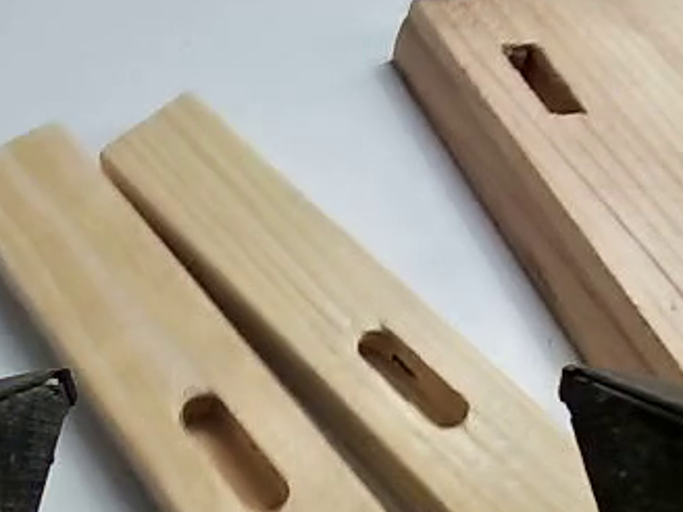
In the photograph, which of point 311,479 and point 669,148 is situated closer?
point 311,479

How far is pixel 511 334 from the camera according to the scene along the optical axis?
18.9 cm

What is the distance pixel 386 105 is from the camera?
0.244 metres

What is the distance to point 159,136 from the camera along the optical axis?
18.3 centimetres

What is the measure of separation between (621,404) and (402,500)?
70 millimetres

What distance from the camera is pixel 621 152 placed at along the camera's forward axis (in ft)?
0.691

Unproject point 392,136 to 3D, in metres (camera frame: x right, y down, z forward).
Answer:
(0.018, -0.042, 0.235)

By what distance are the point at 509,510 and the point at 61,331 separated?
0.107 metres

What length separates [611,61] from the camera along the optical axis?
23.9 centimetres

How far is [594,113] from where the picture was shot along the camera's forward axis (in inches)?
8.64

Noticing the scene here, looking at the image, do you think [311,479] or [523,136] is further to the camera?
[523,136]

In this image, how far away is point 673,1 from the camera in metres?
0.273

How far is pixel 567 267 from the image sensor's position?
18.8cm

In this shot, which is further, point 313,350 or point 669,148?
point 669,148

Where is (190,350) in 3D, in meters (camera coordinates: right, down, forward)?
(-0.035, 0.022, 0.141)

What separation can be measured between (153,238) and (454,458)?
91mm

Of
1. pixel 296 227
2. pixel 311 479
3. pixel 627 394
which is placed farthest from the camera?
pixel 296 227

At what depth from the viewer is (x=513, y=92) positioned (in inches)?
8.56

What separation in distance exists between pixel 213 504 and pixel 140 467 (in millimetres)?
18

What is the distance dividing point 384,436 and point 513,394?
0.034 metres

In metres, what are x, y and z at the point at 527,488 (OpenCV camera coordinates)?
(0.041, 0.051, 0.135)

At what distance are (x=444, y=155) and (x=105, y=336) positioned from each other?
0.459 feet

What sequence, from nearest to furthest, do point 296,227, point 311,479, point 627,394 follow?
point 627,394
point 311,479
point 296,227
